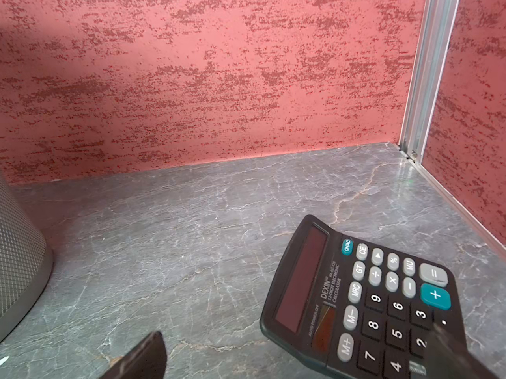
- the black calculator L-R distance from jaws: Right: 5.4 centimetres
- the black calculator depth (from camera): 20.9 centimetres
